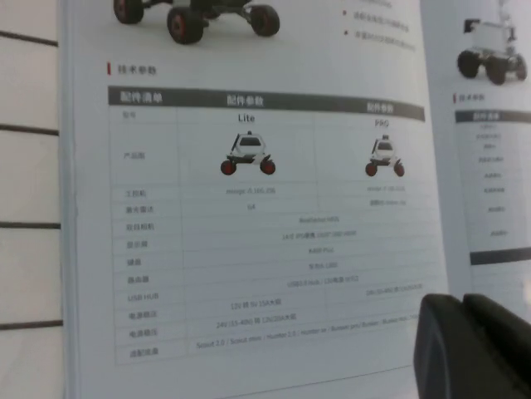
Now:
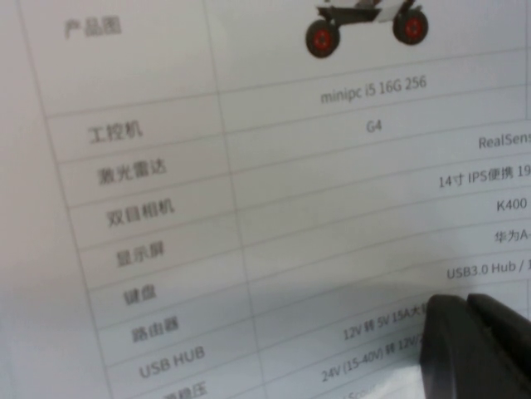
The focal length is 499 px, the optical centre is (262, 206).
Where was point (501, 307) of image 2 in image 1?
on the gripper
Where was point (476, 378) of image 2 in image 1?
on the gripper
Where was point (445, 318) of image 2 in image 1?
on the gripper
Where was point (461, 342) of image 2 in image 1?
on the gripper
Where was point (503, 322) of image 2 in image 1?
on the gripper
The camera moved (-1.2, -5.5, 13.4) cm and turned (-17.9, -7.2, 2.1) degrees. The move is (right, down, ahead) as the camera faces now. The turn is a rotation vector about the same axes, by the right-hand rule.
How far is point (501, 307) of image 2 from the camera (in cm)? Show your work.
In image 1: it moves with the camera, so can't triangulate
Estimated depth ~ 10.3 cm
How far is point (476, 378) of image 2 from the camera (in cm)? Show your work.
In image 1: it moves with the camera, so can't triangulate
Estimated depth ~ 7.9 cm
